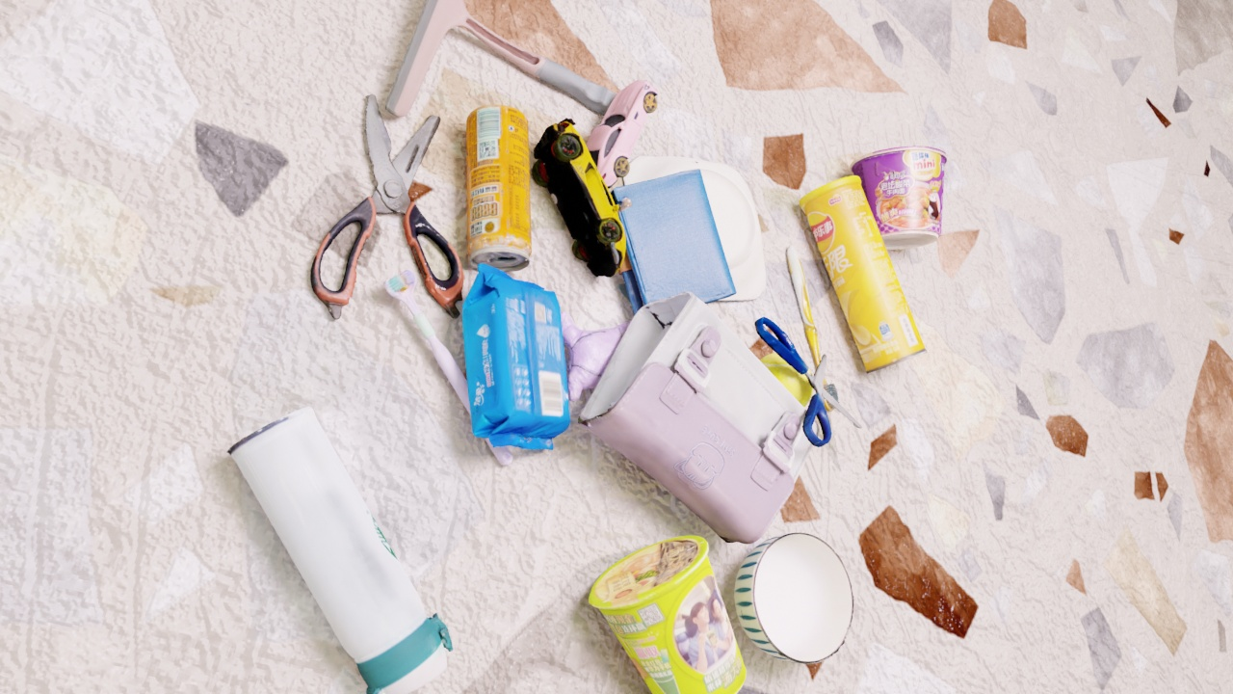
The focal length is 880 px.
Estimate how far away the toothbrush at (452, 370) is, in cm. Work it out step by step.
Edge pixels: (396, 273), (500, 465)
True size across the view ≈ 18.7 cm
Size in pixels = sqrt((500 - 396)^2 + (465 - 273)^2) = 218 px
Distance = focal length * true size / size in pixels = 880 * 18.7 / 218 = 75.5 cm
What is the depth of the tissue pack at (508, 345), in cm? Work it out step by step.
Edge pixels: (489, 265), (502, 447)
True size across the view ≈ 15.8 cm
Size in pixels = sqrt((502 - 489)^2 + (447 - 265)^2) = 182 px
Distance = focal length * true size / size in pixels = 880 * 15.8 / 182 = 76.4 cm
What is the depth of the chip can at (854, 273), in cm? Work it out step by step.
Edge pixels: (825, 183), (895, 362)
True size across the view ≈ 21.5 cm
Size in pixels = sqrt((895 - 825)^2 + (362 - 183)^2) = 192 px
Distance = focal length * true size / size in pixels = 880 * 21.5 / 192 = 98.5 cm
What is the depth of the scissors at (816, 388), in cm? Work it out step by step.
Edge pixels: (755, 320), (831, 438)
True size across the view ≈ 13.5 cm
Size in pixels = sqrt((831 - 755)^2 + (438 - 320)^2) = 140 px
Distance = focal length * true size / size in pixels = 880 * 13.5 / 140 = 84.9 cm
